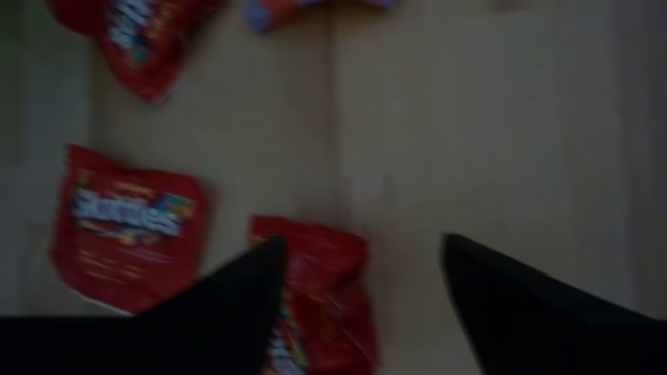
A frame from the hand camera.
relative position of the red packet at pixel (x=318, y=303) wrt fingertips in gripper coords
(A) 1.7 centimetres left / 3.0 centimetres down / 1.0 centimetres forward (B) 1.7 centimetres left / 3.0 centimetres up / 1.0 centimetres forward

(A) 1.7 centimetres left / 3.0 centimetres down / 1.0 centimetres forward

